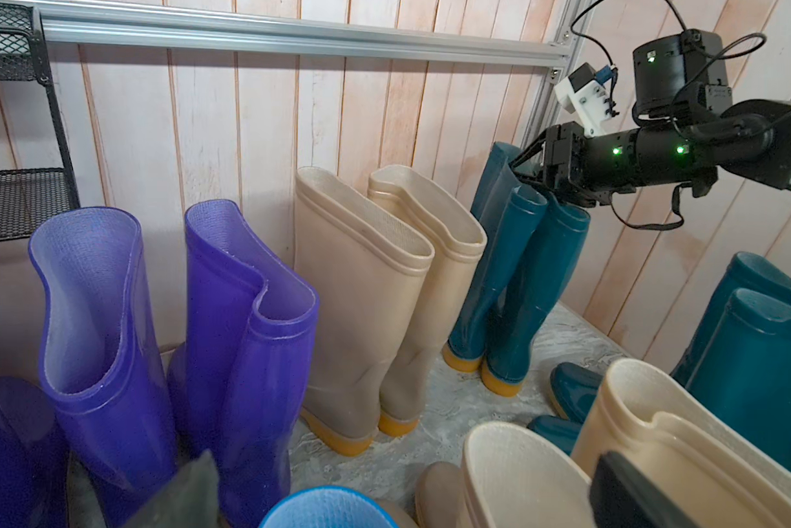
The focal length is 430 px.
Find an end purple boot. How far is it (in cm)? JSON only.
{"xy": [241, 364], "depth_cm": 27.7}
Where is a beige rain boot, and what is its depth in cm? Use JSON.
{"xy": [361, 256], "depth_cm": 36.9}
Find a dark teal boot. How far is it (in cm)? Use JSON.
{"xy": [547, 264], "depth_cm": 46.8}
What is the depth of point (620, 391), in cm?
26.3
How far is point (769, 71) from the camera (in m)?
0.56
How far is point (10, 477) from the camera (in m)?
0.28
